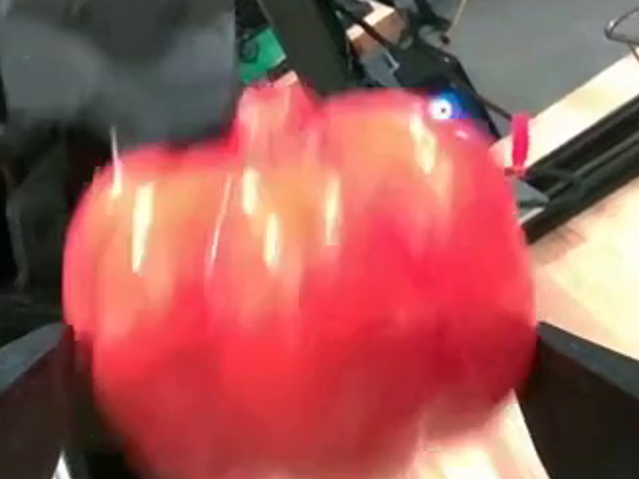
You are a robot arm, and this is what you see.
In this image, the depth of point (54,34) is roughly 0.142 m.
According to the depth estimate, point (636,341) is 0.407 m from the camera.
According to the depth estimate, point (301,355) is 0.090 m from the camera.
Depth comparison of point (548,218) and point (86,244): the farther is point (548,218).
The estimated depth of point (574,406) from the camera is 0.095 m.
